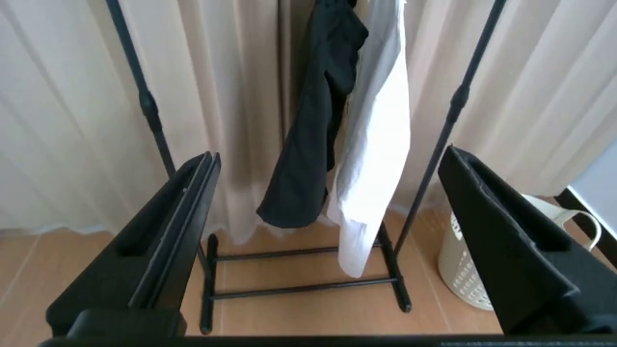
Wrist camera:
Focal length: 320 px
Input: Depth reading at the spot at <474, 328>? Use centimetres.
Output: approximately 115.9 cm
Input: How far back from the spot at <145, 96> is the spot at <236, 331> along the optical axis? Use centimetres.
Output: approximately 57.0 cm
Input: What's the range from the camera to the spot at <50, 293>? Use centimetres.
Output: approximately 110.5 cm
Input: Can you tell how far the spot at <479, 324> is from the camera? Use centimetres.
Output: approximately 117.2 cm
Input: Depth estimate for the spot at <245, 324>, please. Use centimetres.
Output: approximately 114.4 cm
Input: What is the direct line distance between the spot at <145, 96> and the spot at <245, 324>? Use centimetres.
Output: approximately 91.4 cm
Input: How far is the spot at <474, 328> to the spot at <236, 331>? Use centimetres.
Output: approximately 88.4 cm
